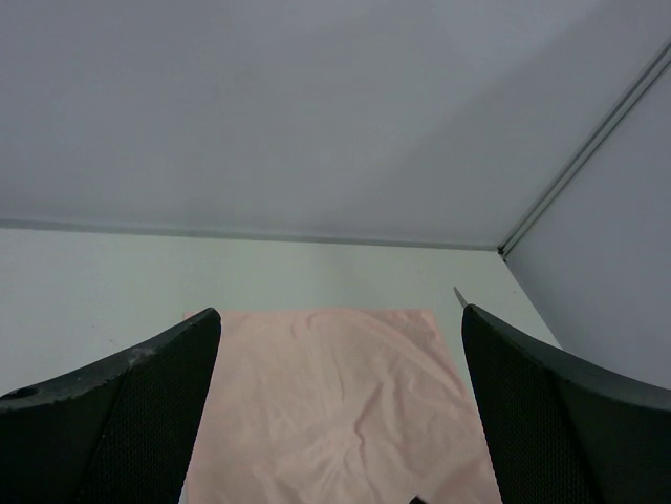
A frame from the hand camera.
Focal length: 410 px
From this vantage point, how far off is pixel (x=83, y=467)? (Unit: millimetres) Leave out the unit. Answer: 71
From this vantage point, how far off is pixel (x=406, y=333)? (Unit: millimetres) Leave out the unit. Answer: 808
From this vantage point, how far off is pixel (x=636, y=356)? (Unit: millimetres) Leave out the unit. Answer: 847
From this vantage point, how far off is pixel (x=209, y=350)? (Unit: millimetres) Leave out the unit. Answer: 136
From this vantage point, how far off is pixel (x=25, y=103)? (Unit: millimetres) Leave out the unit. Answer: 570
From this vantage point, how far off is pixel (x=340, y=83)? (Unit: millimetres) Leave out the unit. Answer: 680
